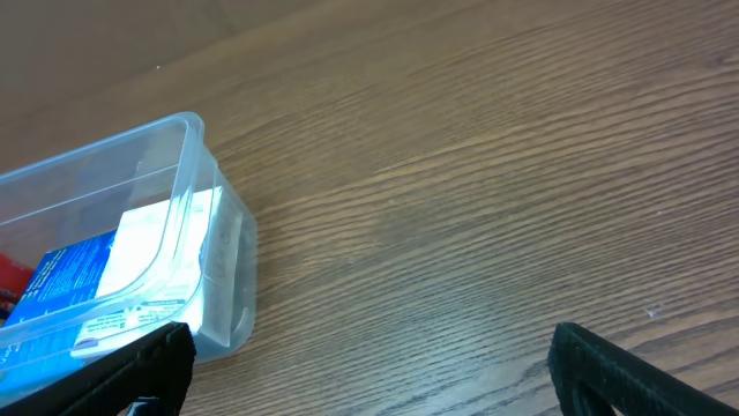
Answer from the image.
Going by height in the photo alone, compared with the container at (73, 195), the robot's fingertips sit lower.
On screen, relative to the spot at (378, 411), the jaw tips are higher.
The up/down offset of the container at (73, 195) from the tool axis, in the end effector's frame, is 33 millimetres down.
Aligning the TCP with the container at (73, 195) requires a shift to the left.
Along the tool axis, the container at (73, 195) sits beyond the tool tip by 174 millimetres.
